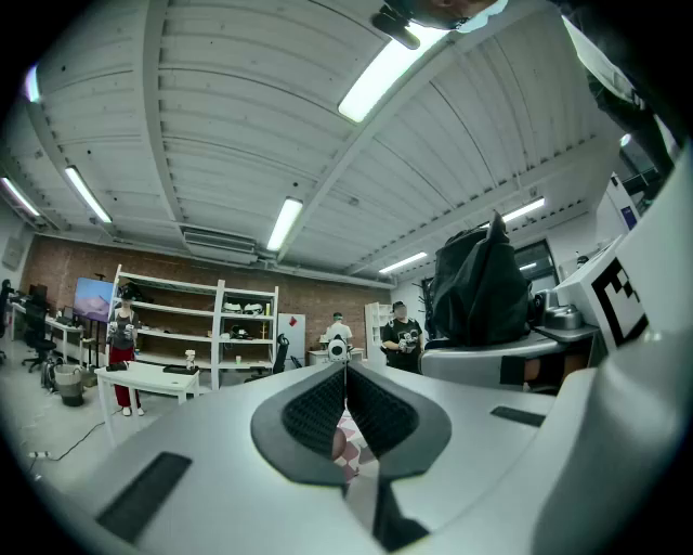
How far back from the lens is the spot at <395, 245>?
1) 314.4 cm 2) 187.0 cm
1)
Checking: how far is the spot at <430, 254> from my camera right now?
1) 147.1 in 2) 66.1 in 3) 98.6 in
1)
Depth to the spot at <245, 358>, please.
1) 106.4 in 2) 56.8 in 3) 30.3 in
1)
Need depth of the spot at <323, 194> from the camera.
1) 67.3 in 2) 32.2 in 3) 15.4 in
1)
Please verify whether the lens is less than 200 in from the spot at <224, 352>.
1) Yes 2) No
1)
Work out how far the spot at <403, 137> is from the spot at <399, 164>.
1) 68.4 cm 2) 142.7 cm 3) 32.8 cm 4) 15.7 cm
3)
